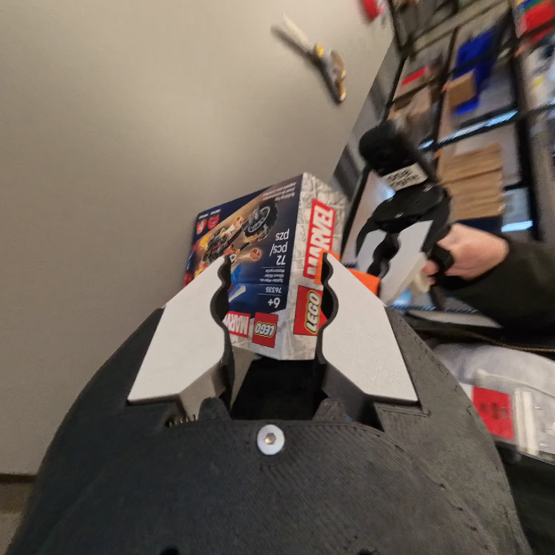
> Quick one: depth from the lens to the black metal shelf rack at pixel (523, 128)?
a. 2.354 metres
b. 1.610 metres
b
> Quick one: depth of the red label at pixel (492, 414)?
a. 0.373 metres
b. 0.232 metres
b
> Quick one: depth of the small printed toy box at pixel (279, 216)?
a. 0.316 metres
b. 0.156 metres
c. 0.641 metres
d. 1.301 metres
b
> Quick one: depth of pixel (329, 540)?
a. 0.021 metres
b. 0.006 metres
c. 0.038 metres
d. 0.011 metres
c
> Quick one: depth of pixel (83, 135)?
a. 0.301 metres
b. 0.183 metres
b
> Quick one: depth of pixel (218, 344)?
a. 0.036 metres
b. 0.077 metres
b
